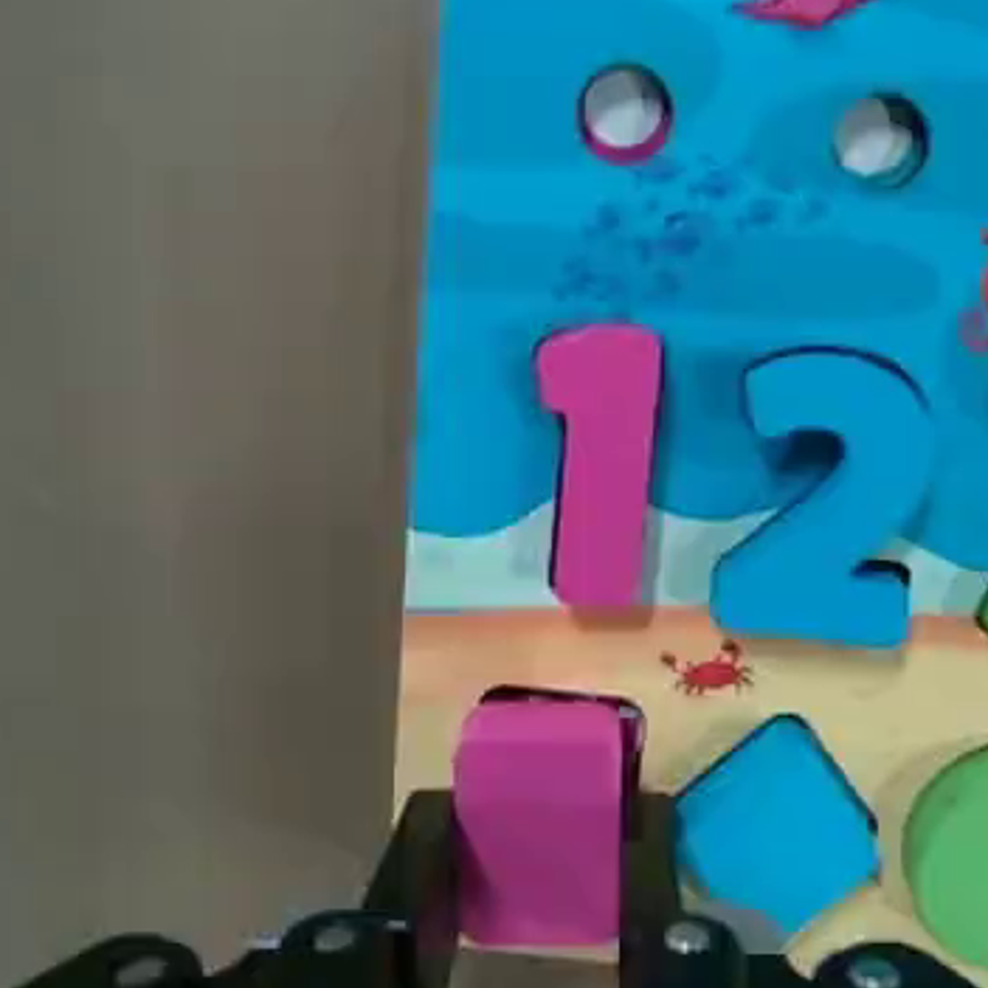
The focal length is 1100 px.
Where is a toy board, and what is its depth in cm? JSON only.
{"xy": [964, 285], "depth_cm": 13.7}
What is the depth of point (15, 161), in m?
0.14
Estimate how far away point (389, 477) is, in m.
0.15
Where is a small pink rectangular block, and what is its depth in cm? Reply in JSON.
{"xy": [544, 761], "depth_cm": 14.2}
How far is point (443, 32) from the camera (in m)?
0.13
